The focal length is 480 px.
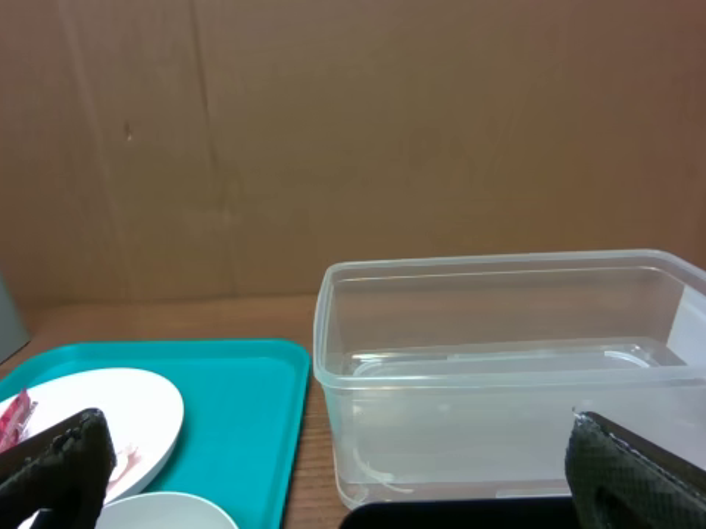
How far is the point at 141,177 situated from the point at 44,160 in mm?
122

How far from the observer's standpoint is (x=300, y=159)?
580 mm

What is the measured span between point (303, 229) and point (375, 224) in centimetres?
9.3

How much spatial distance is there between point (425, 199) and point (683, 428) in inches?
14.50

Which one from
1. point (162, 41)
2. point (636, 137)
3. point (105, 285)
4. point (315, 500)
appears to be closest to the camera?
point (315, 500)

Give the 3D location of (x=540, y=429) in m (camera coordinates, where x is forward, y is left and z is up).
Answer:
(0.300, -0.117, -0.103)

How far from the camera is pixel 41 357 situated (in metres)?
0.49

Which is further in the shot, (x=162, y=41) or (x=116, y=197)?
(x=116, y=197)

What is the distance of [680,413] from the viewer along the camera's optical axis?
295 millimetres

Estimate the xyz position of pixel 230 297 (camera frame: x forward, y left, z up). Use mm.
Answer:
(650, 169, -45)

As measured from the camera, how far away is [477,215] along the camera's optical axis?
61.0cm

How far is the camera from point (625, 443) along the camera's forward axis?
0.260ft

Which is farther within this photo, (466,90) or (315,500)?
(466,90)

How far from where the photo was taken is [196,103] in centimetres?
55.4

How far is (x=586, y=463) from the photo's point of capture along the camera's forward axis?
0.09 m

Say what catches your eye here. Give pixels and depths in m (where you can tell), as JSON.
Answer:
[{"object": "clear tub", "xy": [534, 366]}, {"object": "teal tray", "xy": [239, 397], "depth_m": 0.438}]

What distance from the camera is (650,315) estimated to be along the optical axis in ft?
1.50

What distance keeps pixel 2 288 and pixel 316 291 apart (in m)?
0.37
